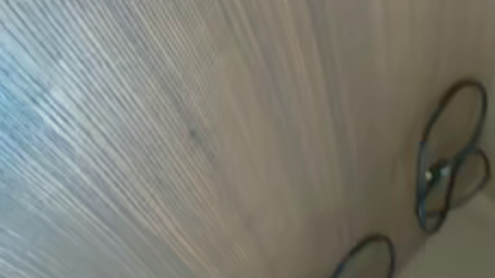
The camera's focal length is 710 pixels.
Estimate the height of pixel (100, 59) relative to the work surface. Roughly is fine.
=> 0 cm.
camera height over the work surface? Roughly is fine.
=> 20 cm.
